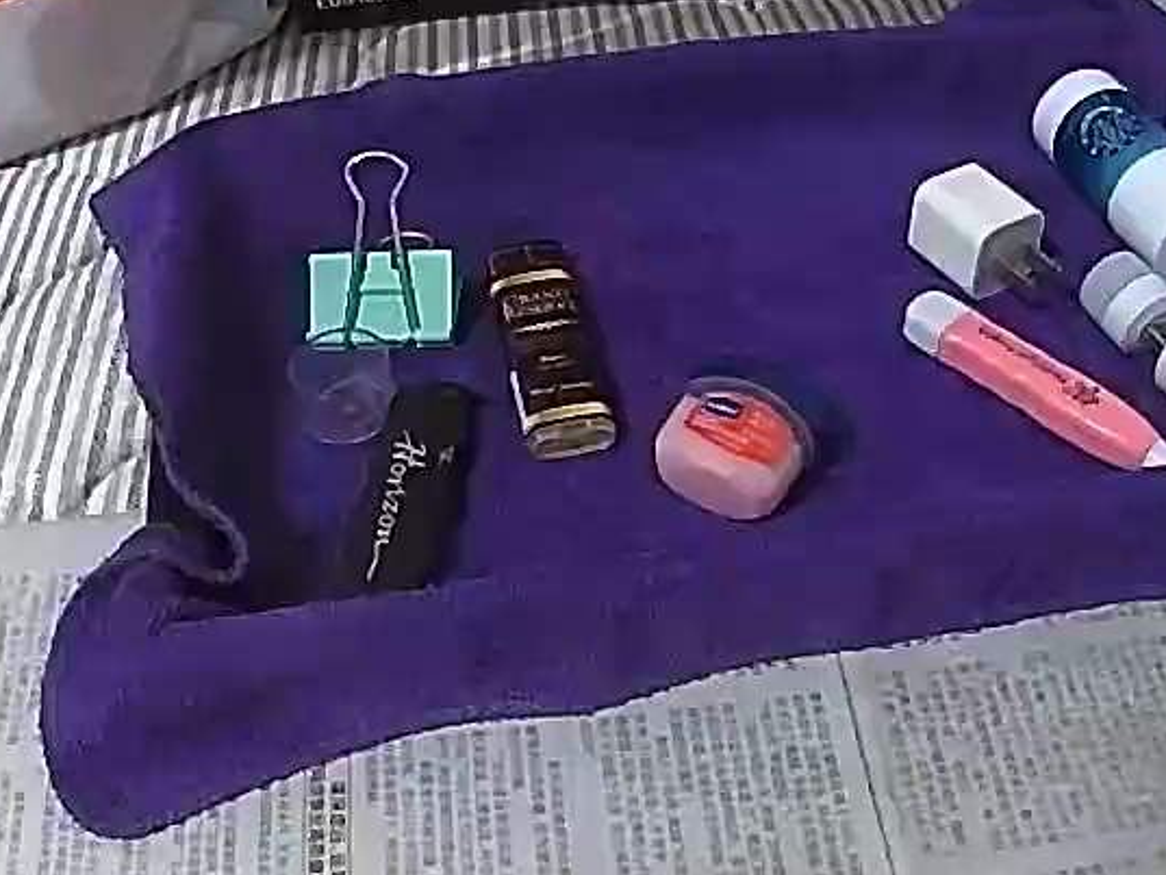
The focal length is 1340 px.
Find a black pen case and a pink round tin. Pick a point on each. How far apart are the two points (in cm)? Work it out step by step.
Black pen case: pixel (409, 487), depth ≈ 32.1 cm
Pink round tin: pixel (726, 452), depth ≈ 31.2 cm
Gap across the image ≈ 7.6 cm
Depth gap = 32.1 - 31.2 = 0.9 cm
Distance = √(gap across the image² + depth gap²) = √(7.6² + 0.9²) = 7.7 cm
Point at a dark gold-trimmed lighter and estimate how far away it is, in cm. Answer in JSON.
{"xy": [550, 352], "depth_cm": 35.0}
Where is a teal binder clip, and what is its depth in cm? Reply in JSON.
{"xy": [378, 292], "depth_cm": 36.5}
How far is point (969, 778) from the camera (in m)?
0.28
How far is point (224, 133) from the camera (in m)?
0.39
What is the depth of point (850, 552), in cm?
27.7
